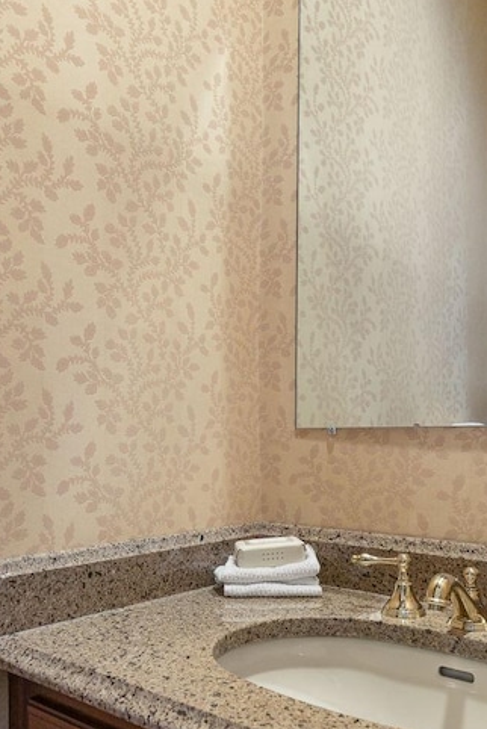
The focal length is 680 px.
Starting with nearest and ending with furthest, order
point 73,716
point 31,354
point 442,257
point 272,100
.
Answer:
1. point 73,716
2. point 31,354
3. point 442,257
4. point 272,100

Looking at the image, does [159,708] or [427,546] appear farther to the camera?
[427,546]

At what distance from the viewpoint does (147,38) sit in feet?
3.73

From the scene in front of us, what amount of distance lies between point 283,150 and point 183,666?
951 mm

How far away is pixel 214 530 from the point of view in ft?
3.75

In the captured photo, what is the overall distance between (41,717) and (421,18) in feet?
3.82

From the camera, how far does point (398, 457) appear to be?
3.55ft

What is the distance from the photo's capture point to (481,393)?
100 cm

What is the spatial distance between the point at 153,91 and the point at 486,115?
0.49m

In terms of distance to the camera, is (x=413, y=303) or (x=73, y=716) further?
(x=413, y=303)

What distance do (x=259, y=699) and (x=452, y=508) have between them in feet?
1.71

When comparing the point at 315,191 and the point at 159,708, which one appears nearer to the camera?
the point at 159,708

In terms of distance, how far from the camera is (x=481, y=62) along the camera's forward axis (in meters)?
1.09

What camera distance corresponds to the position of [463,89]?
43.5 inches

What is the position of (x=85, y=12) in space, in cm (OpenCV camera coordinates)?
(-22, -47, 105)

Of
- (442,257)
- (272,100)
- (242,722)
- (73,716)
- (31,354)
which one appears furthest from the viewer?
(272,100)

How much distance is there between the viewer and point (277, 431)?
4.10 feet

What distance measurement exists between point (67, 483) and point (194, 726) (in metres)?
0.46

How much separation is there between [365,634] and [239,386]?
0.51 metres

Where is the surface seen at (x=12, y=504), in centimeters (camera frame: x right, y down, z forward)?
(-30, 19, 87)

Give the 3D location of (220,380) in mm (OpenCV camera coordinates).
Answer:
(-41, 36, 1196)

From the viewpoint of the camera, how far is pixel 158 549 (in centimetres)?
102

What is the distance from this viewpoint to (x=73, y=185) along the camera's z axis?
99 centimetres
